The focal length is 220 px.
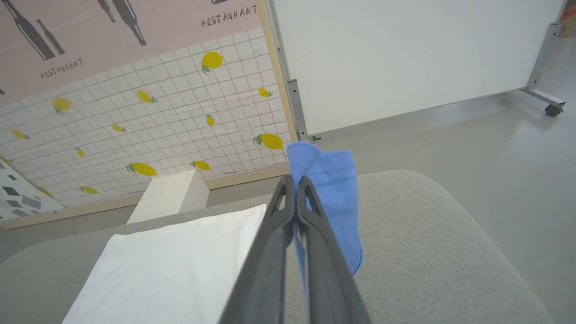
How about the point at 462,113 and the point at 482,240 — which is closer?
the point at 482,240

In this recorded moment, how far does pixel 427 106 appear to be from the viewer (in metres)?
1.057

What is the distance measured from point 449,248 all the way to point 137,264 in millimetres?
533

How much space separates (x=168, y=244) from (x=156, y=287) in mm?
84

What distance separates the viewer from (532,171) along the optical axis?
0.794m

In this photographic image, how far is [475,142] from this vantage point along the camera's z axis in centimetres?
96.5

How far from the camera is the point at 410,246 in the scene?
33.6 cm

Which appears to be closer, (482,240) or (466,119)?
(482,240)

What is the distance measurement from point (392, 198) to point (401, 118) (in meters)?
0.983

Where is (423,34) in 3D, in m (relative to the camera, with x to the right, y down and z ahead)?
(0.537, -0.502, 0.857)

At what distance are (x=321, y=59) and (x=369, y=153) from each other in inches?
19.47

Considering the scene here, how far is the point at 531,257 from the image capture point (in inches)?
23.62

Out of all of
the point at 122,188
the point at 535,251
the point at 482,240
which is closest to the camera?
the point at 482,240

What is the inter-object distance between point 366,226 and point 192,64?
71.4cm

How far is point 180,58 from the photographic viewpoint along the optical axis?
0.711 m

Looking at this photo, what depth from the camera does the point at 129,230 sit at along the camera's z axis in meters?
0.499

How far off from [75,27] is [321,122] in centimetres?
94.7

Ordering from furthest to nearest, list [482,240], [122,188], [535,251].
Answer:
1. [122,188]
2. [535,251]
3. [482,240]

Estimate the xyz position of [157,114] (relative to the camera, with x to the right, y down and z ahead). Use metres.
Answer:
(-0.491, -0.179, 0.828)

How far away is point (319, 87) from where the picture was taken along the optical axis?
0.968 metres

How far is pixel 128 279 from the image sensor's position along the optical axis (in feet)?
1.263

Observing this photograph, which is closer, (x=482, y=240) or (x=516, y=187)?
(x=482, y=240)

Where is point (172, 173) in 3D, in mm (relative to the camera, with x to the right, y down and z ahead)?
(-530, 57, 1016)
